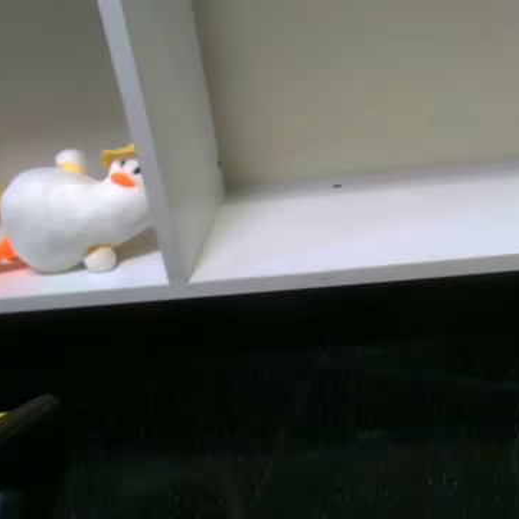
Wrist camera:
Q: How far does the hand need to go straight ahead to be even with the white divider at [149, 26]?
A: 23.8 cm
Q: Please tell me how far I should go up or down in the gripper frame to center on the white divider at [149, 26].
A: 6.6 cm up
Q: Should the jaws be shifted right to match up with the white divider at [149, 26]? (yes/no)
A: No
